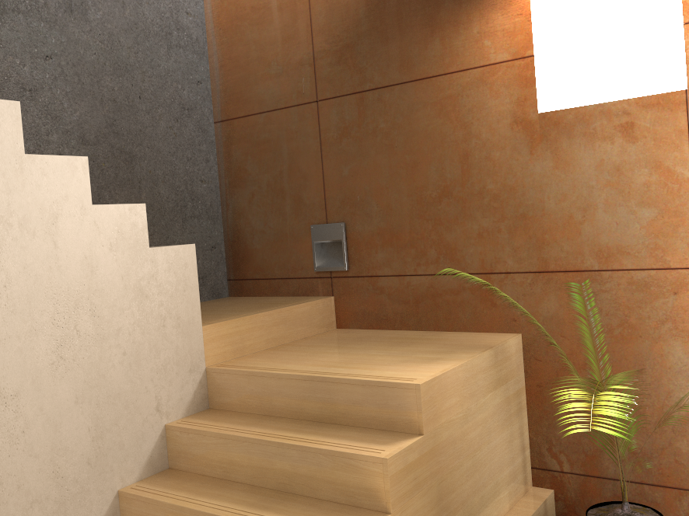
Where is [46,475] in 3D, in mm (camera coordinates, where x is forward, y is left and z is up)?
(2364, 1025, -750)

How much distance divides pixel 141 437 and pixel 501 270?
175 centimetres

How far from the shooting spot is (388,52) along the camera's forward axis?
11.5 ft

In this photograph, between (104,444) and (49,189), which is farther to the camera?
(104,444)

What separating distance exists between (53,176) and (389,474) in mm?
1544

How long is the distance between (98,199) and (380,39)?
1.66 m

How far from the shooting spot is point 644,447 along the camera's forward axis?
297 centimetres

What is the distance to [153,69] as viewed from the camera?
3.83 meters

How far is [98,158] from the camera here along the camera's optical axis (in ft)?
11.5

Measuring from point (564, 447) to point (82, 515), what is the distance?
6.74ft

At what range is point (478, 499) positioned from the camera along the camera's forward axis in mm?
2764

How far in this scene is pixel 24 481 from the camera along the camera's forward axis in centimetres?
230

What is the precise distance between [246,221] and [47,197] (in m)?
1.78

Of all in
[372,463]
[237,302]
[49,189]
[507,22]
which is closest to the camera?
[372,463]

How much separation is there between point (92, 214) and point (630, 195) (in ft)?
7.11

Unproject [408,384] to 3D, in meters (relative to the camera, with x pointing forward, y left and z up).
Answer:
(2.43, -0.22, -0.44)

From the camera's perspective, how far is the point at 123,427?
8.64 feet

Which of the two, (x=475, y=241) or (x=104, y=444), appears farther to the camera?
(x=475, y=241)

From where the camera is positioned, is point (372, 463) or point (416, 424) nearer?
point (372, 463)

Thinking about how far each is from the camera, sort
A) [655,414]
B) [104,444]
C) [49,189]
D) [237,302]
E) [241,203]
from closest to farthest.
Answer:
[49,189] → [104,444] → [655,414] → [237,302] → [241,203]

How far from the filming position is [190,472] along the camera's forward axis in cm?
273

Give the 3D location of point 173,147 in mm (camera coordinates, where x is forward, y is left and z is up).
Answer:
(3935, 981, 637)

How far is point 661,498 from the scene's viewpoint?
2.95 metres
